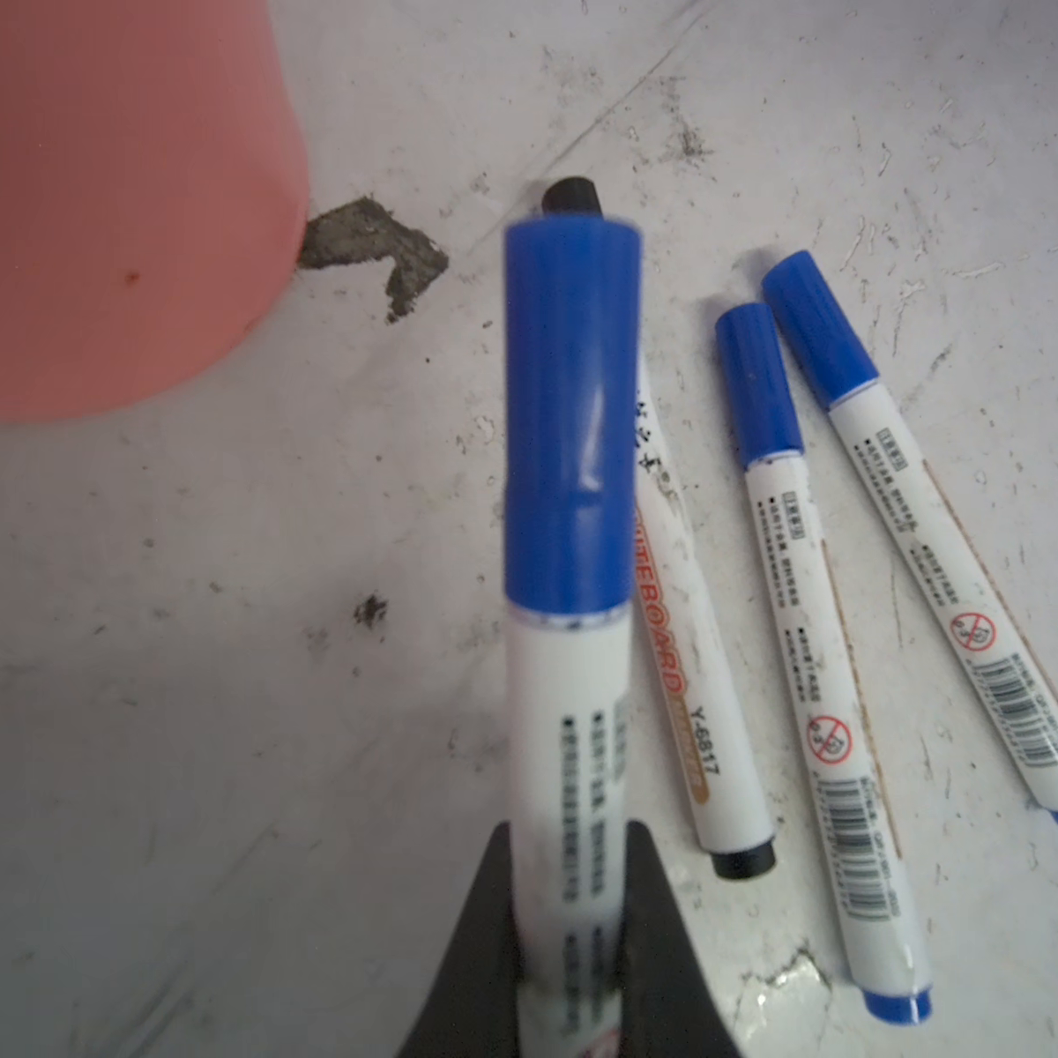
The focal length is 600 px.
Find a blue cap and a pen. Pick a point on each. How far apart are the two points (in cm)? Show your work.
Blue cap: at (828, 346), depth: about 14.1 cm
Pen: at (1004, 670), depth: about 13.2 cm
Difference in the image plane: about 7.8 cm
Depth difference = 14.1 - 13.2 = 0.9 cm
Straight-line distance = sqrt(difference in the image plane^2 + depth difference^2) = sqrt(7.8^2 + 0.9^2) = 7.9 cm
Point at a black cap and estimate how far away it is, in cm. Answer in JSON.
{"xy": [745, 865], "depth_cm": 10.8}
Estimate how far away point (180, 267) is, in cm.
9.4
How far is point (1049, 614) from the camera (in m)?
0.154
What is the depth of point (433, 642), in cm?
11.5
